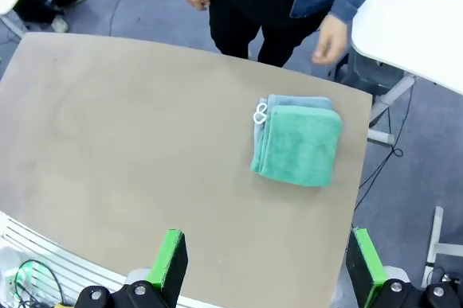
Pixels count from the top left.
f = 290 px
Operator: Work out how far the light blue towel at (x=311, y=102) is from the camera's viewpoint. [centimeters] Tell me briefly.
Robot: The range from the camera to the light blue towel at (x=311, y=102) is 67.8 centimeters.
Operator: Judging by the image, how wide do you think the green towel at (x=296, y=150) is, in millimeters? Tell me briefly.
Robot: Measured across, the green towel at (x=296, y=150) comes to 163 millimeters.
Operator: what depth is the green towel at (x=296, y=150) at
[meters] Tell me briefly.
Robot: The green towel at (x=296, y=150) lies at roughly 0.605 meters from the camera.
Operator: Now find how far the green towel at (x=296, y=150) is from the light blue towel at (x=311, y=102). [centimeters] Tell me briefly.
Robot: Straight-line distance, the light blue towel at (x=311, y=102) to the green towel at (x=296, y=150): 14.9 centimeters.
